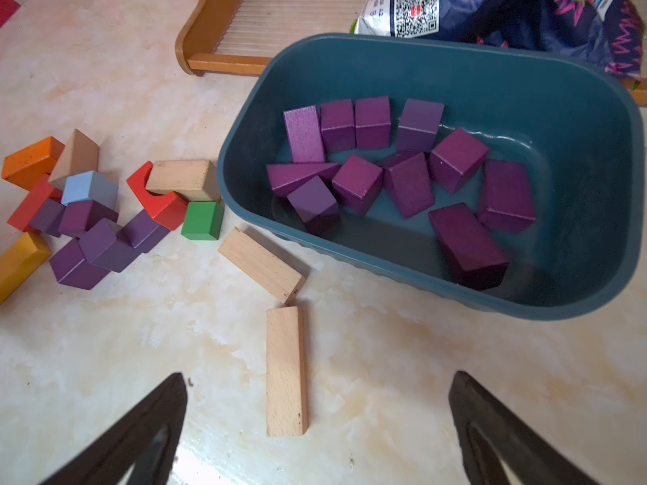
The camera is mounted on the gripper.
### What does the tan plank measure across? Give it in cm.
2.7 cm.

### From the camera's point of view, is the shelf rack or the storage bin farther away?
The shelf rack.

### How distant is the dozen @ (x=408, y=180) from the shelf rack @ (x=218, y=63)? Give it in cm.
24.6 cm.

